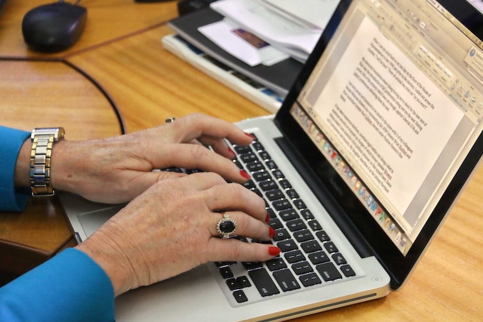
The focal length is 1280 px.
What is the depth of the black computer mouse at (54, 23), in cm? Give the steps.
Endpoints: (21, 26), (85, 26)
Actual size ≈ 6.8 cm
Size in pixels = 85 - 21 = 64 px
Depth = focal length * actual size / size in pixels = 1280 * 6.8 / 64 = 136.0 cm
